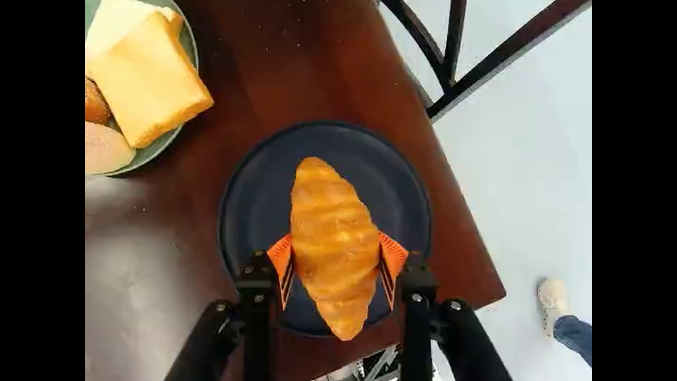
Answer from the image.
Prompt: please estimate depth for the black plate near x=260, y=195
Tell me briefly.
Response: Approximately 28.8 cm.

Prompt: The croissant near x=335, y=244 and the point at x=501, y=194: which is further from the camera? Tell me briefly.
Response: The point at x=501, y=194 is more distant.

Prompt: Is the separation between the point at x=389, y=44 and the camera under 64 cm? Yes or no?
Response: yes

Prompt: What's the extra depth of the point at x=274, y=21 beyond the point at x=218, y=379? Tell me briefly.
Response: Looks like 20.4 cm.

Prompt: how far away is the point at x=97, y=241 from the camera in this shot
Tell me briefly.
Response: Around 29.4 cm.

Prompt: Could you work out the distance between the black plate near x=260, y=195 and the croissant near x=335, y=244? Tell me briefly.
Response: ~17.0 cm

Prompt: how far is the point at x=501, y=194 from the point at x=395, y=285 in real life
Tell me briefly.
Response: It comes to 112.0 cm.

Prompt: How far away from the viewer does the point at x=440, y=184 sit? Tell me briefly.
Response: The camera is 29.1 cm from the point at x=440, y=184.

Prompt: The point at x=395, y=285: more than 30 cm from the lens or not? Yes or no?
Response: no

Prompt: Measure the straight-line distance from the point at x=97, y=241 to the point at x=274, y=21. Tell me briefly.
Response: Roughly 37.3 cm.

